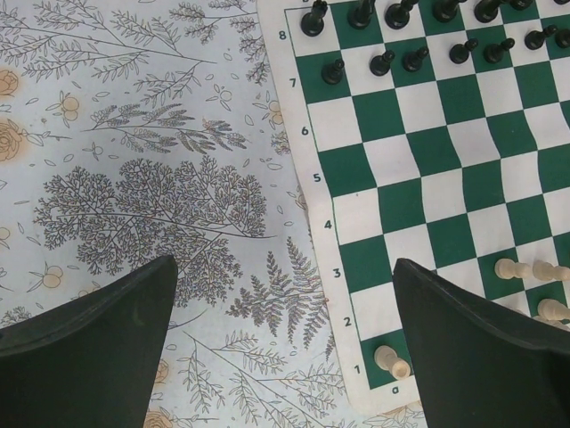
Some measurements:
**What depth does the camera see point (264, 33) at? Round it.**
About 29 centimeters.

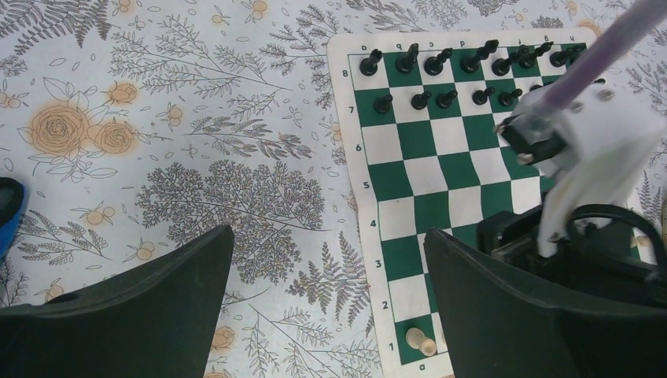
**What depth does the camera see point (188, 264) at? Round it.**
About 10 centimeters.

